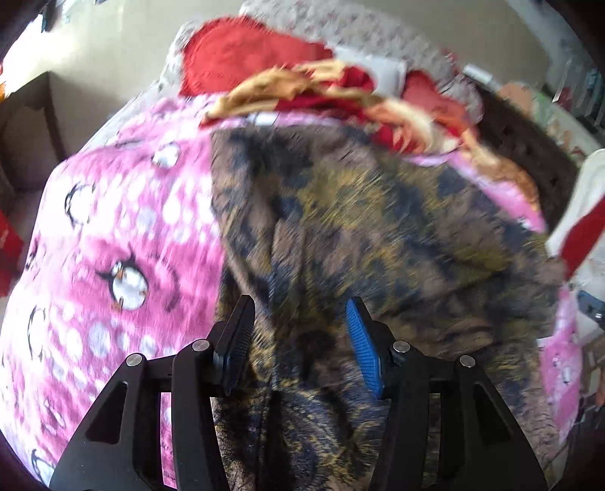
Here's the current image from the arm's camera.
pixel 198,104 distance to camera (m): 0.399
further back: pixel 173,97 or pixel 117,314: pixel 173,97
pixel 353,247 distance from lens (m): 0.168
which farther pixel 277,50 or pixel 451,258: pixel 277,50
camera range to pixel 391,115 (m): 0.272
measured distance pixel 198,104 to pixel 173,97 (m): 0.167
